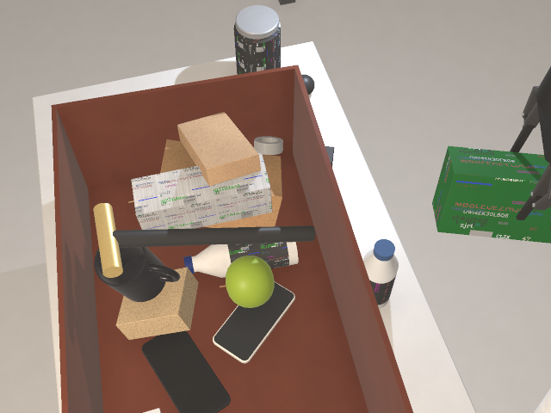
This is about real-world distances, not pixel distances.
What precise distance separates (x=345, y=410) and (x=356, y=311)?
0.524ft

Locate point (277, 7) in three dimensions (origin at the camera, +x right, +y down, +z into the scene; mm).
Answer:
(9, -837, 2865)

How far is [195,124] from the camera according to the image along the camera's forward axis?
108.2 cm

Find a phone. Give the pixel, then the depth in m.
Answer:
(185, 373), 1.031 m

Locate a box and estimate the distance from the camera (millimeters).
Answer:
[501,194], 868 millimeters

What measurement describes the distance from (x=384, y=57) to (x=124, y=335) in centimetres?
191.8

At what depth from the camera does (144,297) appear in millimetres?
1016

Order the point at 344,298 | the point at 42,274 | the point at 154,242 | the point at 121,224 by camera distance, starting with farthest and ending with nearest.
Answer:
the point at 42,274 > the point at 121,224 > the point at 344,298 > the point at 154,242

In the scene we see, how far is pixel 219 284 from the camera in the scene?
1.127 meters

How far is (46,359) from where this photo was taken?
78.17 inches

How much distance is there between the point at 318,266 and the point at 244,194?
227mm

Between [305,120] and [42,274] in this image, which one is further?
[42,274]

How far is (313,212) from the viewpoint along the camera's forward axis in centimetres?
116.8

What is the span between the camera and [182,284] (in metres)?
1.036

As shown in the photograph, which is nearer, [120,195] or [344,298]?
[344,298]

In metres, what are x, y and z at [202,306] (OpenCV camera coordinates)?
(-0.118, 0.163, 1.104)

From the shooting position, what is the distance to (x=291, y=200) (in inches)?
48.11

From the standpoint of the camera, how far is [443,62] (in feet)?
8.764

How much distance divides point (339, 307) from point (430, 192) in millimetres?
1319
